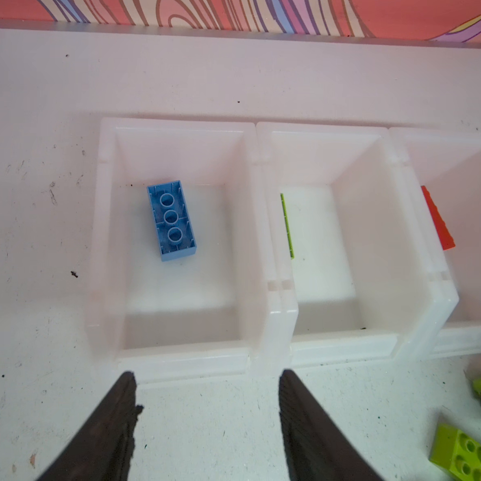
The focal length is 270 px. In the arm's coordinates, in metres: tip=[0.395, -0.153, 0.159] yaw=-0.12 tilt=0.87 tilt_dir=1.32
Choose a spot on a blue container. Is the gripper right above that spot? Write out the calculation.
Blue container: pixel (182, 362)
Spot straight below the gripper: (182, 372)
Gap right in the picture ≈ -0.001 m
Gap up in the picture ≈ 0.006 m
Picture right, in the arm's axes = (cos(yaw), sin(yaw)) = (cos(-0.12), sin(-0.12)) = (0.993, -0.120)
Picture up, in the arm's axes = (-sin(yaw), cos(yaw)) = (0.120, 0.993)
Move = gap right × picture right + gap up × picture up = -0.001 × (0.993, -0.120) + 0.006 × (0.120, 0.993) = (0.000, 0.006) m
New position = tip + move = (0.395, -0.153) + (0.000, 0.006) = (0.395, -0.147) m
Length of the move = √(0.000² + 0.006²) = 0.006 m
Lined up (within 0.02 m)? 0.006 < 0.02, so yes
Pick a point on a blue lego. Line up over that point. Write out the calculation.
Blue lego: pixel (171, 221)
Spot straight below the gripper: (182, 372)
Gap right in the picture ≈ -0.012 m
Gap up in the picture ≈ 0.115 m
Picture right, in the arm's axes = (cos(yaw), sin(yaw)) = (cos(-0.12), sin(-0.12)) = (0.993, -0.120)
Picture up, in the arm's axes = (-sin(yaw), cos(yaw)) = (0.120, 0.993)
Move = gap right × picture right + gap up × picture up = -0.012 × (0.993, -0.120) + 0.115 × (0.120, 0.993) = (0.002, 0.116) m
New position = tip + move = (0.395, -0.153) + (0.002, 0.116) = (0.397, -0.037) m
Length of the move = √(0.002² + 0.116²) = 0.116 m
Already lined up (within 0.02 m)? 0.116 ≥ 0.02, so no
